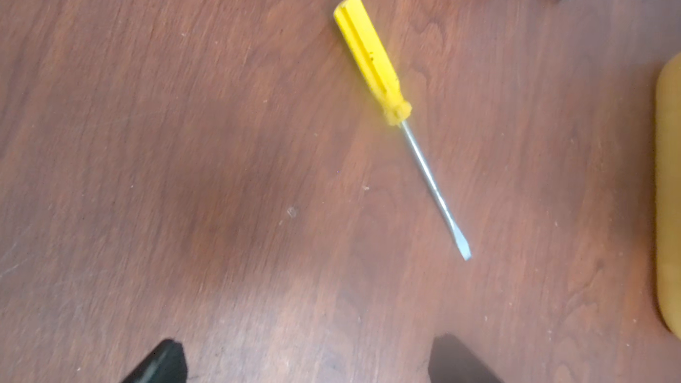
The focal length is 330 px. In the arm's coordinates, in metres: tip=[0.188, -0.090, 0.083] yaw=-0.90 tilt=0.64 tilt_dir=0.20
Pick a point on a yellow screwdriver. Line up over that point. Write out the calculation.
Yellow screwdriver: pixel (352, 19)
Where the gripper would land: (263, 278)
Error right in the image ~ 0.044 m
Error up in the image ~ 0.128 m
Image right, in the arm's axes = (cos(yaw), sin(yaw)) = (cos(-0.90), sin(-0.90)) = (0.622, -0.783)
Image up, in the arm's axes = (-sin(yaw), cos(yaw)) = (0.783, 0.622)
Move = error right * image right + error up * image up = 0.044 * (0.622, -0.783) + 0.128 * (0.783, 0.622) = (0.128, 0.045) m
Goal = tip + move = (0.188, -0.090) + (0.128, 0.045) = (0.316, -0.045) m
Distance to move = sqrt(0.128**2 + 0.045**2) = 0.136 m
Already lined up (within 0.02 m)? 0.136 >= 0.02, so no
